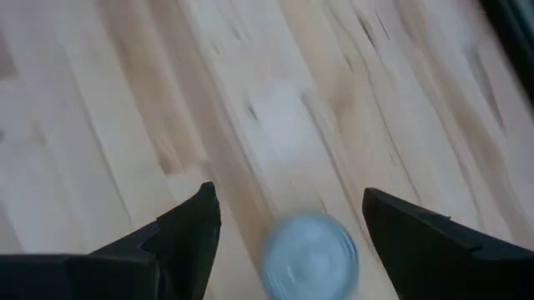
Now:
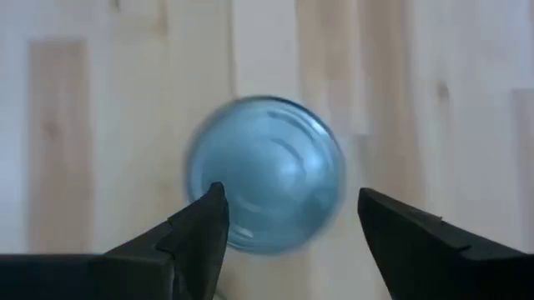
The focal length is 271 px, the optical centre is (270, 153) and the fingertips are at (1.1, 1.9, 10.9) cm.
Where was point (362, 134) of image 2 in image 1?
[206, 161]
